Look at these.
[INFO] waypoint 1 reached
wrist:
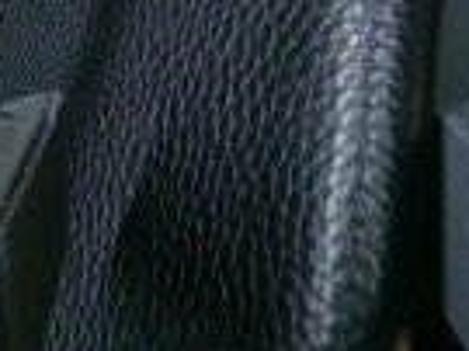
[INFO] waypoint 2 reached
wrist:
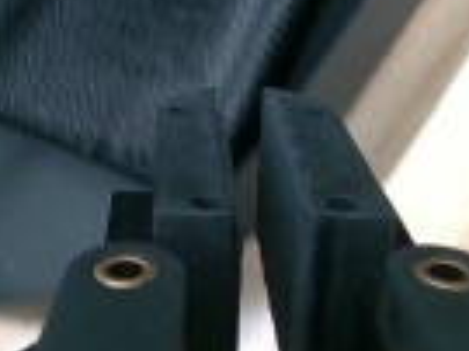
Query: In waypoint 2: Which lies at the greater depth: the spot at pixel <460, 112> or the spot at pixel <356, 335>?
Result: the spot at pixel <460, 112>
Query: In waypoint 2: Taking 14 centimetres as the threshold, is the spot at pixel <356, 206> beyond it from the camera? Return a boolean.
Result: false
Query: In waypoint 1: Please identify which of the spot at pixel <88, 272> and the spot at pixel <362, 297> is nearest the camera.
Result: the spot at pixel <362, 297>
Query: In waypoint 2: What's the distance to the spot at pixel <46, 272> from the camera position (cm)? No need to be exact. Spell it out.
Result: eighteen centimetres
